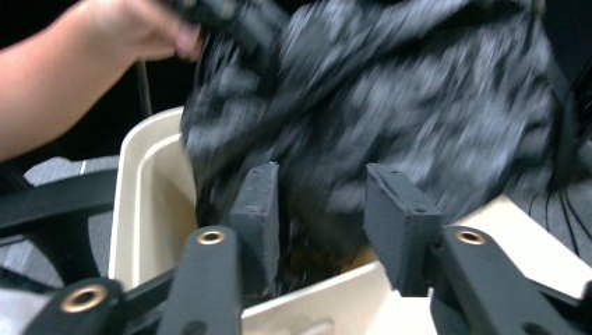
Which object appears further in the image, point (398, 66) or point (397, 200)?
point (398, 66)

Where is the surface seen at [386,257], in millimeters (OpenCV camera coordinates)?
(27, 27, 90)

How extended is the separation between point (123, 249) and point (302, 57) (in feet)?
0.458

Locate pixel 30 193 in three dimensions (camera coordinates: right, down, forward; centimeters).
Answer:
(-43.7, 4.3, 49.6)

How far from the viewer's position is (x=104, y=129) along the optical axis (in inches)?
51.85

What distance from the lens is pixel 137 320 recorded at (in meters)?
0.065

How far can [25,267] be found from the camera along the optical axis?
1122 mm

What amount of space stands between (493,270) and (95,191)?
56.6 centimetres

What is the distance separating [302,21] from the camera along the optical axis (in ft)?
0.574

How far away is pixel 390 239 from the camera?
8.7 centimetres

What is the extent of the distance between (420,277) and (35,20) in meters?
1.364

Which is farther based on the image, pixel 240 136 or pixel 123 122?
pixel 123 122

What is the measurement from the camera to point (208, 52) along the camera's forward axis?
19.7cm

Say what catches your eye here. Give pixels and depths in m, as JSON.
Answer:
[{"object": "blurred bag", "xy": [391, 91], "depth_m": 0.173}]

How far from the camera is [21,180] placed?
1165 mm

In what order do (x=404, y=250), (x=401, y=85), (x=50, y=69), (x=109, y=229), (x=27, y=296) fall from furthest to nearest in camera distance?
(x=109, y=229)
(x=27, y=296)
(x=50, y=69)
(x=401, y=85)
(x=404, y=250)

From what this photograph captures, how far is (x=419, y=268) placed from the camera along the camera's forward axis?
0.261 feet
